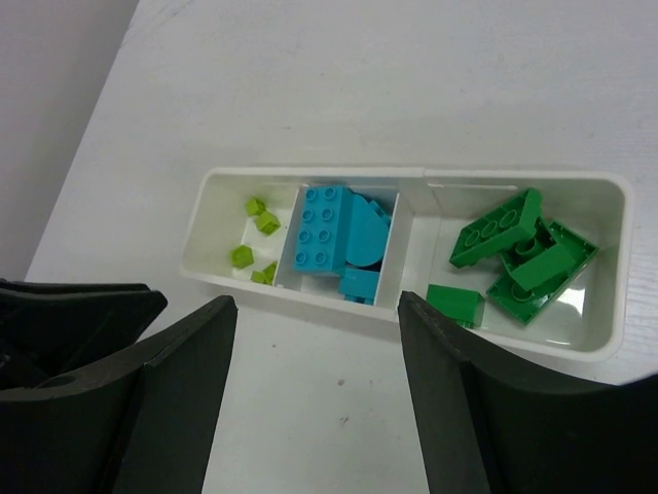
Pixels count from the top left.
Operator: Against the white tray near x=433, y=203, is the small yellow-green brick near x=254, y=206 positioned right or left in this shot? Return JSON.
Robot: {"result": "left"}
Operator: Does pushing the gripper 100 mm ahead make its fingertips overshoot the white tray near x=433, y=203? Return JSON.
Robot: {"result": false}
